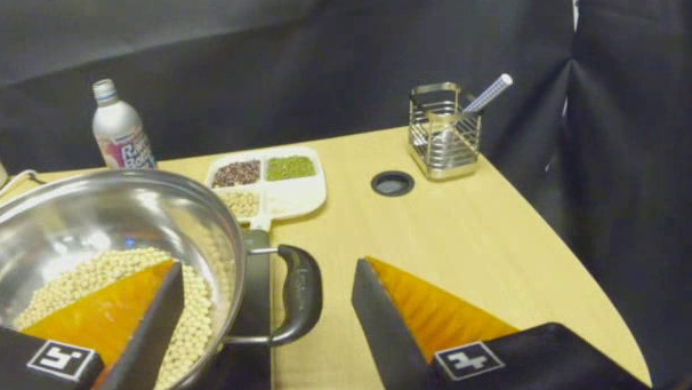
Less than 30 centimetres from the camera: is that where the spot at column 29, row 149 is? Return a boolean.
False
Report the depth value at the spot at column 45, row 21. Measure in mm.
Roughly 439 millimetres.
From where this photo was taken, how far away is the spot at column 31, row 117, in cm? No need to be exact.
Roughly 54 centimetres.
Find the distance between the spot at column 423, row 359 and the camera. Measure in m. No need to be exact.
Roughly 0.09 metres.
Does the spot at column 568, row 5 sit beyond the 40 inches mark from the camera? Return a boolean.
False
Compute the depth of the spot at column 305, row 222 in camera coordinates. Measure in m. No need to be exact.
Roughly 0.41 metres.
